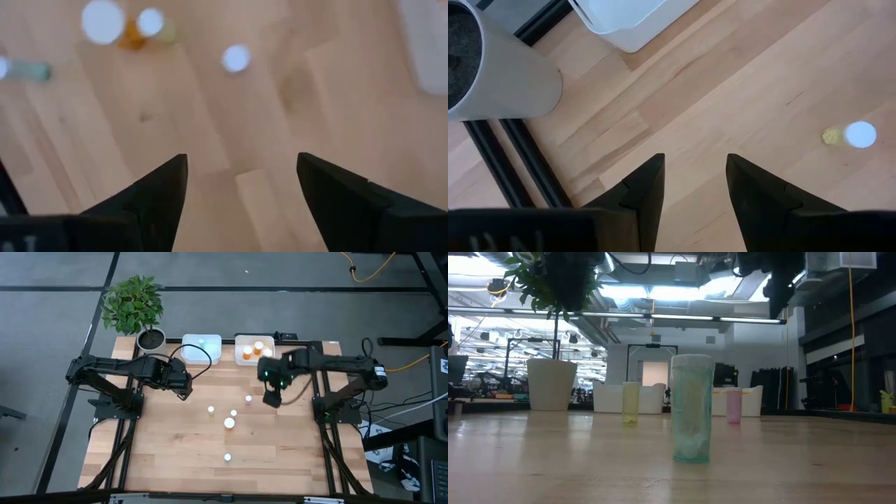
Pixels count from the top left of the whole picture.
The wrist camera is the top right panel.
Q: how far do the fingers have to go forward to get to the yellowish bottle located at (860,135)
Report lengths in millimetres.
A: 112
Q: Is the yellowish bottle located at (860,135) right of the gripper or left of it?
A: right
